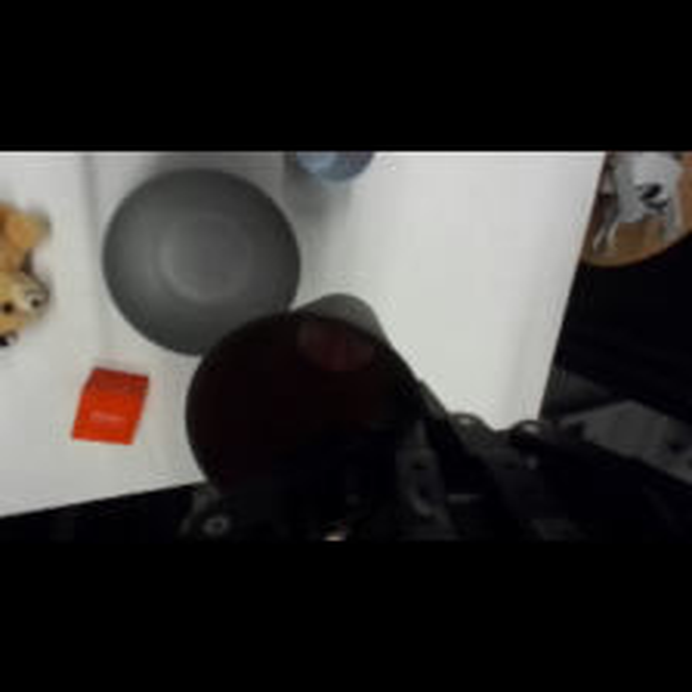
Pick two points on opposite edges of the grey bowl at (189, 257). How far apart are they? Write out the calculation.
Physical size ~ 17.1 cm
Opposite edges: (115, 301), (279, 213)
Apparent size = sqrt((279 - 115)**2 + (301 - 213)**2) = 186 px
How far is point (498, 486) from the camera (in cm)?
8.2
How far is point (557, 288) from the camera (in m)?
0.587
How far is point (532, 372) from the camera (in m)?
0.631
